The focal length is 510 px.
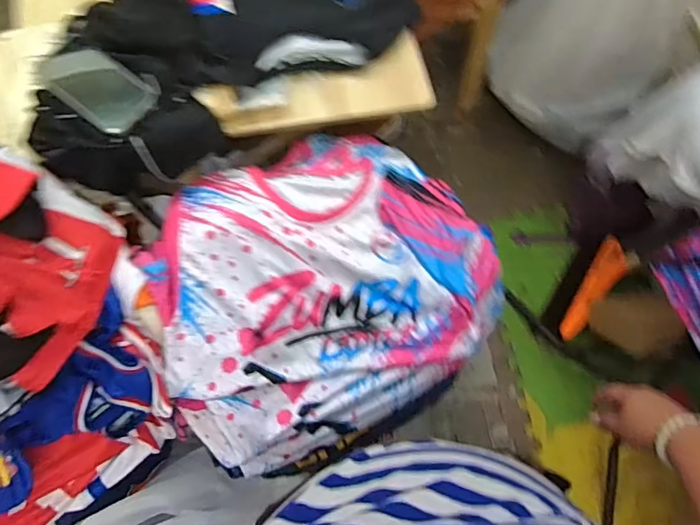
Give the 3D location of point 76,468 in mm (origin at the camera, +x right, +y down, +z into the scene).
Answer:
(-418, 314, 774)

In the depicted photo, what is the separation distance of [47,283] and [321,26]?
1.774 feet

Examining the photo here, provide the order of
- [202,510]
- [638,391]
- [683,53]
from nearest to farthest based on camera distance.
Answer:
[638,391], [202,510], [683,53]

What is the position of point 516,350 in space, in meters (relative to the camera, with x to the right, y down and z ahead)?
(0.429, 0.226, 1.304)

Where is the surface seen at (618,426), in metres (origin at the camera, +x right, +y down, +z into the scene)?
(0.290, 0.178, 0.549)

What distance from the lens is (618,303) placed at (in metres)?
1.176

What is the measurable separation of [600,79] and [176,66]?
1.082m

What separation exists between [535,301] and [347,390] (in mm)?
753

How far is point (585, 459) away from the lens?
117.9 cm

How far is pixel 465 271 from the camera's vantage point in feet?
2.659

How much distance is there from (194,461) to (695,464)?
788mm

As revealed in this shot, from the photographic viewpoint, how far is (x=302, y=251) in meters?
0.751

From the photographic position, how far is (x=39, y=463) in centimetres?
72.8

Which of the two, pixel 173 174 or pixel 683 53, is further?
pixel 683 53

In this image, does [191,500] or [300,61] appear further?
[191,500]

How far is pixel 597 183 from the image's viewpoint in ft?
3.895

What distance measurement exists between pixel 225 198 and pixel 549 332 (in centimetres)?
90.8

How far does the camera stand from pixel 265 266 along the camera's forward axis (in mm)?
744

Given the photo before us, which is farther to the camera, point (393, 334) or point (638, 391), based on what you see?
point (393, 334)

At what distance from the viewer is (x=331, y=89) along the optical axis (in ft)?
2.571

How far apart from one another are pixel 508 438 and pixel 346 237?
0.778 meters

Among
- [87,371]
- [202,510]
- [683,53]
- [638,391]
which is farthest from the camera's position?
[683,53]

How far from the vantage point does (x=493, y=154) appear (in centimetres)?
159.0
